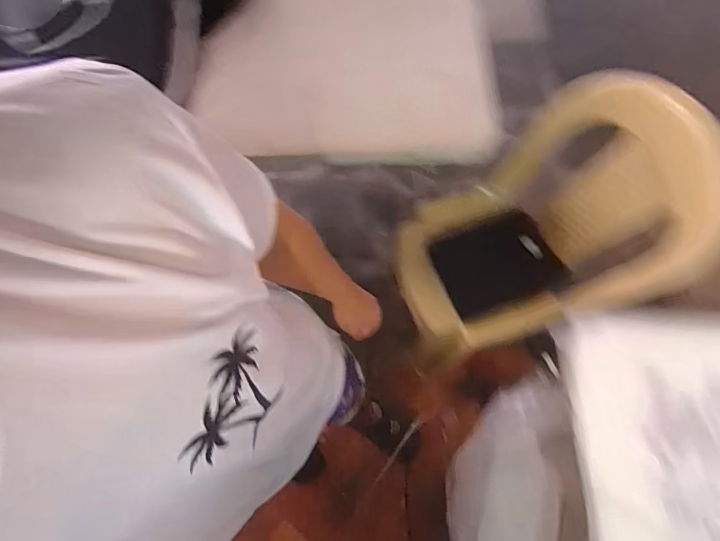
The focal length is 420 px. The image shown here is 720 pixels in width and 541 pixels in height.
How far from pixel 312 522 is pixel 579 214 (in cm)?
115.4

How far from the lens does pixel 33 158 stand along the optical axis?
16.2 cm

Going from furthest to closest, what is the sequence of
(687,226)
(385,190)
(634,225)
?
(385,190)
(634,225)
(687,226)

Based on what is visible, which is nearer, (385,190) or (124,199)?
(124,199)

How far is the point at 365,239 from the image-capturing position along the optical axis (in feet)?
5.138

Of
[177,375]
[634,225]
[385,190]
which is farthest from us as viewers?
[385,190]

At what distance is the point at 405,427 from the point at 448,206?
681 mm

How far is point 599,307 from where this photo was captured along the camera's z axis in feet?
2.686

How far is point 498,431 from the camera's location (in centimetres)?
87.2

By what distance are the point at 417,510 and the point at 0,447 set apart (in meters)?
1.288

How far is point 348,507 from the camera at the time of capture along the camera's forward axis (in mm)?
1273

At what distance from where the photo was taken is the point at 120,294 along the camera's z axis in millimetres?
182

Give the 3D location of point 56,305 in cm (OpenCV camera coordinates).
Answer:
(-11.9, 1.4, 16.4)

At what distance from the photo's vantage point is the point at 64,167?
16.8cm

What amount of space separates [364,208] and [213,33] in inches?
30.35

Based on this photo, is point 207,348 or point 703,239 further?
point 703,239

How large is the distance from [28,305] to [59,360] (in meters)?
0.024

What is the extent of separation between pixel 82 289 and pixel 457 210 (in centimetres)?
102.9

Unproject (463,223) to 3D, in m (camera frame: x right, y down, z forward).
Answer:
(0.275, -0.124, 1.110)

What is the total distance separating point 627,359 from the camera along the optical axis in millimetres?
764

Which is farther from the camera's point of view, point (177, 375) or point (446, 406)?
point (446, 406)

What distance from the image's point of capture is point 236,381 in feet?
0.814

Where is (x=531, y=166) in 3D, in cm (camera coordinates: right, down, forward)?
(42.6, -25.9, 103.9)
